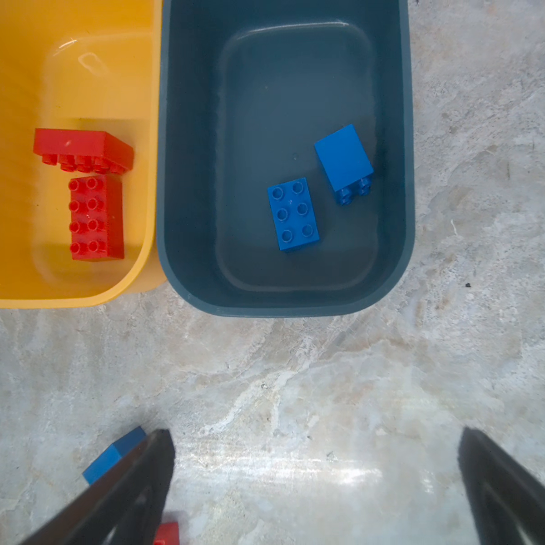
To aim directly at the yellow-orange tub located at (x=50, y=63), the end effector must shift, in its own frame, up.
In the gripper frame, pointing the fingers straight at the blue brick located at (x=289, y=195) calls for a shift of 20 millimetres to the left and 30 millimetres up.
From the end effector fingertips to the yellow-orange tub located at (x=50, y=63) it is 384 millimetres.
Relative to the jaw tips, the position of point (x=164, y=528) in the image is lower.
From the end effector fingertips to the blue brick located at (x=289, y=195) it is 179 millimetres.
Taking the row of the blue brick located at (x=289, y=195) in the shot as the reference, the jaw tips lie below it.
